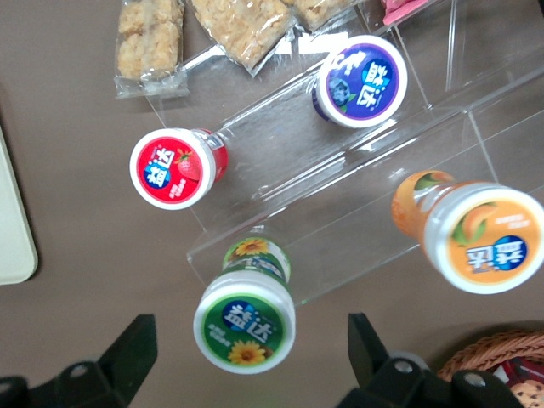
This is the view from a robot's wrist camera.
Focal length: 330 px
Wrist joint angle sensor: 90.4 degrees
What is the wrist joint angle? The wrist joint angle is 90.4 degrees.
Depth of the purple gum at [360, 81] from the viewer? 0.200 meters
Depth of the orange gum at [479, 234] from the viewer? 0.156 meters
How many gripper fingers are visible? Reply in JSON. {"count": 2}
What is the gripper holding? Nothing
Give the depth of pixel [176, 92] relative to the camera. 0.346 meters
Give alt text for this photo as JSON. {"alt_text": "Small white-capped containers with fruit and flower labels around a clear plastic tray, with packaged snacks nearby"}
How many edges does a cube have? Twelve edges
